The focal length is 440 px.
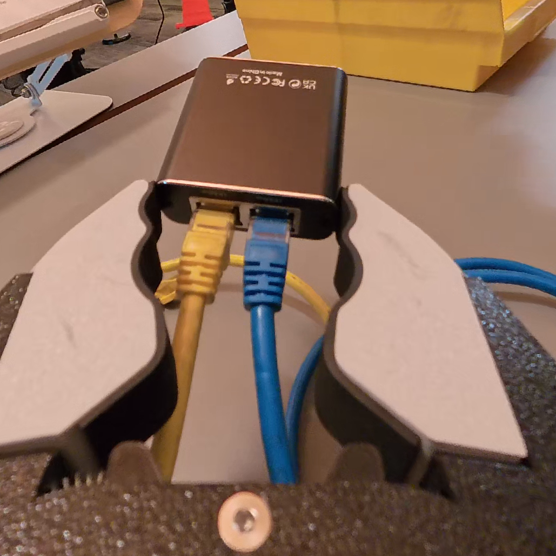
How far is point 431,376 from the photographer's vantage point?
0.07 metres

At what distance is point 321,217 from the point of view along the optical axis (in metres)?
0.12

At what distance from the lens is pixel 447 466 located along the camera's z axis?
0.06 metres

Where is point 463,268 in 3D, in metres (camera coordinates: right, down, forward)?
(0.091, -0.007, 0.224)

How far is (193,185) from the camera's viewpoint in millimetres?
116

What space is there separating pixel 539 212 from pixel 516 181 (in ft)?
0.11

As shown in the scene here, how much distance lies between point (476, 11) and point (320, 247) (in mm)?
232

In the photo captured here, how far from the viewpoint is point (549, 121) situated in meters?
0.32

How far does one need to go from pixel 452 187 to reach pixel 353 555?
27.0 cm

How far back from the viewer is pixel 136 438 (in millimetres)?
74

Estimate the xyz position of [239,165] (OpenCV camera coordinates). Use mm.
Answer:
(-11, -33, 121)

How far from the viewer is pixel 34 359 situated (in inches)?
2.82

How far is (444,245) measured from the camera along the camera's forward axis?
0.25 metres

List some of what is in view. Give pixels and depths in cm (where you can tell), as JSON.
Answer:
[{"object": "switch", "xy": [254, 136], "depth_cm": 12.5}, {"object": "blue cord", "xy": [266, 266]}, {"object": "yellow cord", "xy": [204, 257]}, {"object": "yellow bin", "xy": [375, 24], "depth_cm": 37.3}]

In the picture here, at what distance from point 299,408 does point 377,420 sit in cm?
12.2
